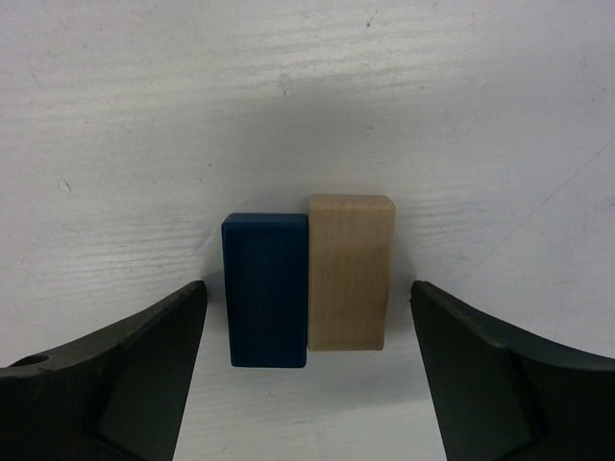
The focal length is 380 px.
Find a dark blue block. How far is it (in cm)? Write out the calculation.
Pixel: (263, 245)
Endpoints: (226, 290), (307, 290)
Size in the image = 307 − 226 = 81 px
Actual size ≈ 2.9 cm
Distance from the camera = focal length × actual size ÷ size in the image = 380 × 2.9 ÷ 81 = 13.6 cm
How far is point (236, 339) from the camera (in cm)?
14.2
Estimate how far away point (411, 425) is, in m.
0.174
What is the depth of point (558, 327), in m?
0.159
